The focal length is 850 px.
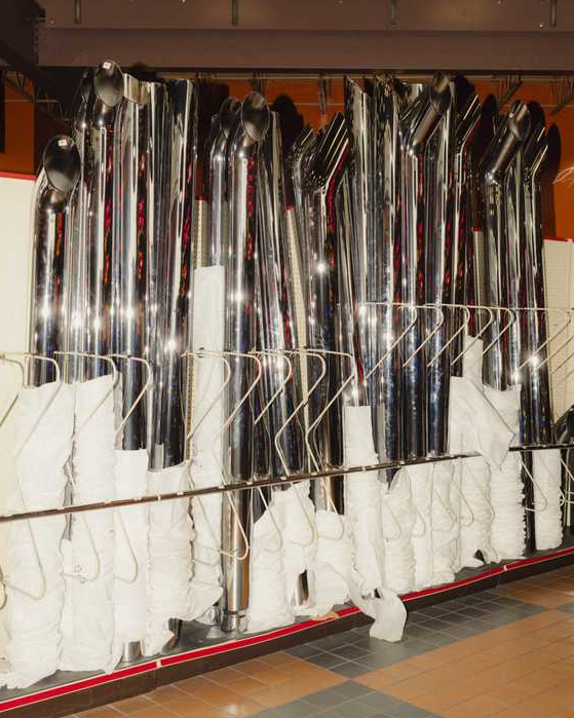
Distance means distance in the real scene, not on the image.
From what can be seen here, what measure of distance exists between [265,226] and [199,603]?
1.57 meters

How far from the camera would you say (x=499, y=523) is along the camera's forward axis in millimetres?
4481

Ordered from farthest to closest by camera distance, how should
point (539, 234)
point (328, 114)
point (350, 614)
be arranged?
point (328, 114) → point (539, 234) → point (350, 614)

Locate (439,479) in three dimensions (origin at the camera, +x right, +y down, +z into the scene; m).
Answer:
(0.73, 0.57, 4.06)

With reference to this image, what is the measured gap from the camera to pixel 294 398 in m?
3.72

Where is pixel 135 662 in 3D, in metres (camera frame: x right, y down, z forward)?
(-0.55, 1.10, 3.08)

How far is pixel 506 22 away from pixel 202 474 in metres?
3.66

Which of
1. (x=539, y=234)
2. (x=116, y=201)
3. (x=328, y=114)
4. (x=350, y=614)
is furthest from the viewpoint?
(x=328, y=114)

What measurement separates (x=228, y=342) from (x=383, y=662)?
4.71ft

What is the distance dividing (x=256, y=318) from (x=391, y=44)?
2.74 meters

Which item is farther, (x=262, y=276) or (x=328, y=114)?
(x=328, y=114)

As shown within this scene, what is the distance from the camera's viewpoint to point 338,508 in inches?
149

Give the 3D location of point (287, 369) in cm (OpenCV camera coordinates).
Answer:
(0, 4, 370)

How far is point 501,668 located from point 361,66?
3741 millimetres

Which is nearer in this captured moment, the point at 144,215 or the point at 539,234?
the point at 144,215

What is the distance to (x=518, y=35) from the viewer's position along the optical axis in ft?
17.9

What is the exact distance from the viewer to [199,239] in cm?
375

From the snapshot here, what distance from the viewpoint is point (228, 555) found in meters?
3.41

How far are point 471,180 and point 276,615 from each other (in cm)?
263

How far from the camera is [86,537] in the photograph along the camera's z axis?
2.91m

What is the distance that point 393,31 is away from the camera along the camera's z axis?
539 cm

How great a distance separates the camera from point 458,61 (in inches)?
215

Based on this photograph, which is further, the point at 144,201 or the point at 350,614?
the point at 350,614
